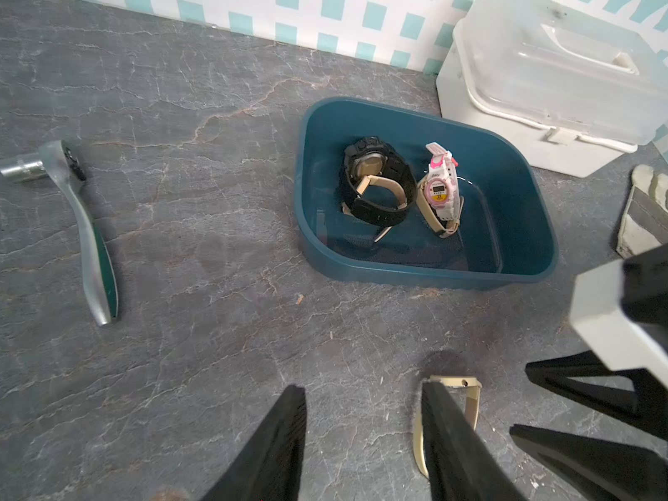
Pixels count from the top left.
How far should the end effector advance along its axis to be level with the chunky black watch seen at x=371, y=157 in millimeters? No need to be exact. 218
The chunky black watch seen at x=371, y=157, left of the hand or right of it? right
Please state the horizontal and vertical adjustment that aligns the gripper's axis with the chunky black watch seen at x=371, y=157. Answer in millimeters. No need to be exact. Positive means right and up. 11, 33
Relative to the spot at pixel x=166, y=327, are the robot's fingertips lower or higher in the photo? lower
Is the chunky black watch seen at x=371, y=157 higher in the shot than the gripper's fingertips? yes
